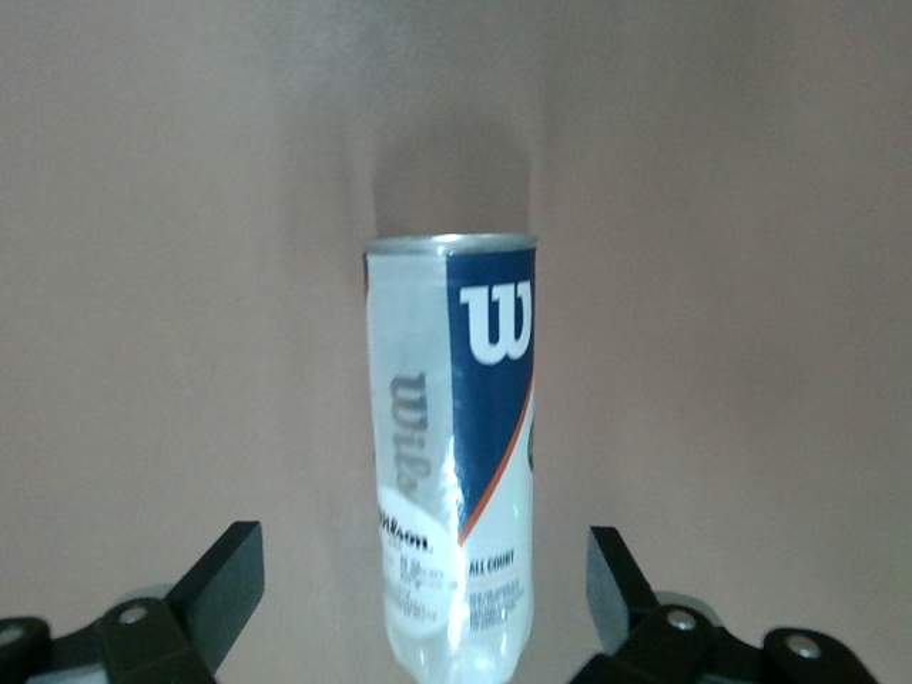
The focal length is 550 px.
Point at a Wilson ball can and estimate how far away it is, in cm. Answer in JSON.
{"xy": [451, 298], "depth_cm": 21.0}
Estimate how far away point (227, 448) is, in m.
0.293
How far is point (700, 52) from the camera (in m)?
0.269
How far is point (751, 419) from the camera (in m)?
0.315
